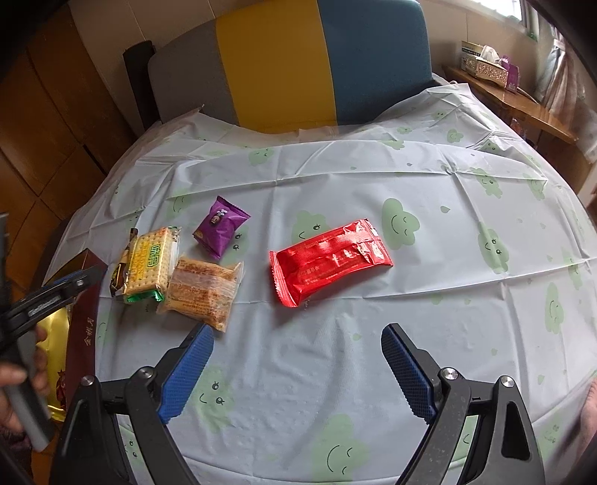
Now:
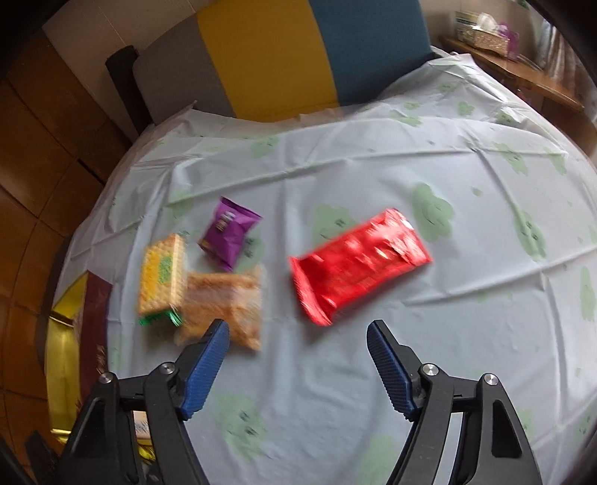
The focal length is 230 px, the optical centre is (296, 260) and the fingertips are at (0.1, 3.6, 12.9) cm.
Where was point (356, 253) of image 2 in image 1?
[327, 252]
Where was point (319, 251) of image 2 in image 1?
[295, 248]
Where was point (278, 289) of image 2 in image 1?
[257, 278]
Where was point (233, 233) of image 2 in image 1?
[225, 227]
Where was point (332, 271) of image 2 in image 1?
[304, 265]
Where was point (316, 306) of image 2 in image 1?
[287, 293]
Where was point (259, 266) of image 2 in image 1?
[239, 262]
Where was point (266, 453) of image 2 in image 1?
[231, 422]
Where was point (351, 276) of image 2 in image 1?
[319, 271]
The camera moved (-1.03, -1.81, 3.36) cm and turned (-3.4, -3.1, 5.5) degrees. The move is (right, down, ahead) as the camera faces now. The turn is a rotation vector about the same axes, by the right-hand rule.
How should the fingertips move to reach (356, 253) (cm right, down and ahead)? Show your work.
In image 1: (327, 252)
Lens distortion: too large to triangulate
Estimated depth ≈ 17.9 cm
Right of the camera = (x − centre x) × depth / focal length = (356 − 296) × 17.9 / 230 = 4.7 cm
Down from the camera = (y − centre y) × depth / focal length = (253 − 260) × 17.9 / 230 = -0.5 cm
Offset = (right, down, depth) − fingertips = (4.7, -0.5, 17.9) − (0.1, 3.6, 12.9) = (4.6, -4.1, 5.0) cm
Is that point where the fingertips would close? no
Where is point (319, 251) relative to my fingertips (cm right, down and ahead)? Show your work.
In image 1: (295, 248)
Lens distortion: small
Corrected for the turn = (295, 248) rotated by (3.4, 3.1, -5.5) degrees = (306, 234)
Parallax in y = 234 − 251 = -17 px
Pixels from centre = 234 − 260 = -26 px
Depth = (focal length × move down − pixels from centre × move ahead) / parallax = (230 × (-1.81) − (-26) × 3.36) / (-17) = (-416.3 − (-87.36)) / (-17) = -328.94 / (-17) = 19.3 cm
Right of the camera = (x − centre x) × depth / focal length = (319 − 296) × 19.3 / 230 = 1.9 cm
Down from the camera = (y − centre y) × depth / focal length = (251 − 260) × 19.3 / 230 = -0.8 cm
Offset = (right, down, depth) − fingertips = (1.9, -0.8, 19.3) − (0.1, 3.6, 12.9) = (1.8, -4.4, 6.4) cm
Is that point where the fingertips would close? no
